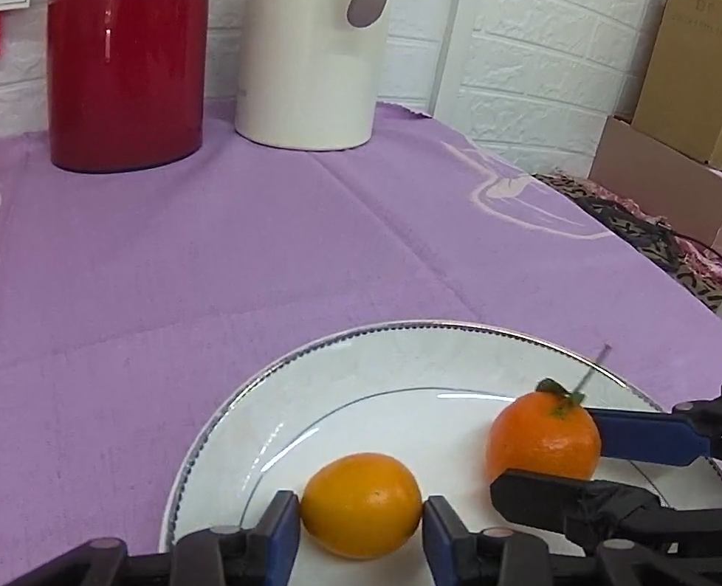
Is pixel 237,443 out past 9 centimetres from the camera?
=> Yes.
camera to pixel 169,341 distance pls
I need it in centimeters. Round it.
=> Depth: 23 centimetres.
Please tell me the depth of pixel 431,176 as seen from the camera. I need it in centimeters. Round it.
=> Roughly 45 centimetres from the viewpoint.
